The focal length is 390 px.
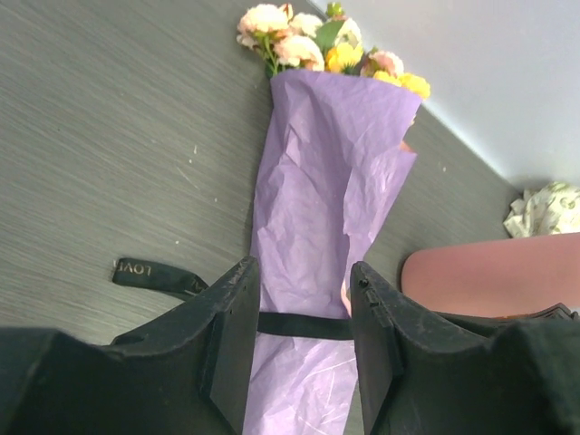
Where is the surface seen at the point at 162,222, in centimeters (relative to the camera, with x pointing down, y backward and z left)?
(0.6, -44.7, 14.2)

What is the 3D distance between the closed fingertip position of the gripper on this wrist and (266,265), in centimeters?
31.4

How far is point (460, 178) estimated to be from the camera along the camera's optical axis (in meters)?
0.823

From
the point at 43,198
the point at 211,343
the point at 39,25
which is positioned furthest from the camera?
the point at 39,25

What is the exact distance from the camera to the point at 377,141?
373 mm

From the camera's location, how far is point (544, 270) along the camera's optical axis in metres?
0.460

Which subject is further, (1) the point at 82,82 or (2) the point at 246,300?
(1) the point at 82,82

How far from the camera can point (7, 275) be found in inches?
14.18

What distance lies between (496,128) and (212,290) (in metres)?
0.889

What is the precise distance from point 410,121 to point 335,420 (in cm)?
32.6

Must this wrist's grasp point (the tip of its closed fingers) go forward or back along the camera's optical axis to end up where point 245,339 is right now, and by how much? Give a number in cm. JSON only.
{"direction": "back", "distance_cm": 3.5}

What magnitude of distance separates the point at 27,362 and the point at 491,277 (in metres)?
0.566

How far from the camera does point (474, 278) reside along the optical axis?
530mm

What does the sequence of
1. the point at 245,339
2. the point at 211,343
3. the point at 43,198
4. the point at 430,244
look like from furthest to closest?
the point at 430,244, the point at 43,198, the point at 245,339, the point at 211,343

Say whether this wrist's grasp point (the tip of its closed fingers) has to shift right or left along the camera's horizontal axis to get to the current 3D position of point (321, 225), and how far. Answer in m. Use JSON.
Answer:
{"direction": "right", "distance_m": 0.031}

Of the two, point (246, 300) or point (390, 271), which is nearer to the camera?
point (246, 300)

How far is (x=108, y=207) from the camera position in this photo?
42.0cm

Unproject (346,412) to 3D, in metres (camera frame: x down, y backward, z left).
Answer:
(0.211, -0.417, -0.061)

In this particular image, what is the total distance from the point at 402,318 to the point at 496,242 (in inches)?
20.92

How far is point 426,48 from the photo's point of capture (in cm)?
71.7

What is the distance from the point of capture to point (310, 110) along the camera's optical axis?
1.455 feet

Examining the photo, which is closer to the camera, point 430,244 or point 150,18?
point 150,18

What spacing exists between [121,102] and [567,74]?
74.2 centimetres

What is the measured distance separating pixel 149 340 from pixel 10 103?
1.399 ft

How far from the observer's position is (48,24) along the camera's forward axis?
1.409ft

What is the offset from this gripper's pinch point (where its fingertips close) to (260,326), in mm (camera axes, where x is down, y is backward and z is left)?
(102, -284, 37)

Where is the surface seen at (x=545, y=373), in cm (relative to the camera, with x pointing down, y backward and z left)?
(1.3, -3.1, -2.1)
